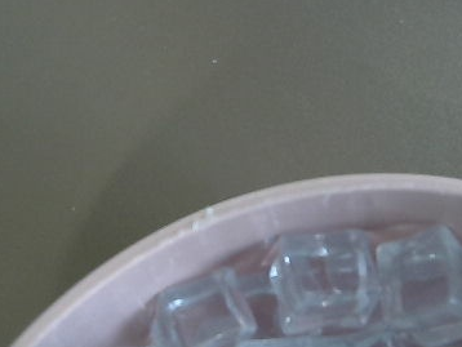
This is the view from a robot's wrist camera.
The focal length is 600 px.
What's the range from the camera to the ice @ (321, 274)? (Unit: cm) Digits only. 15.3
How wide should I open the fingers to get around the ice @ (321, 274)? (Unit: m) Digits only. 0.026
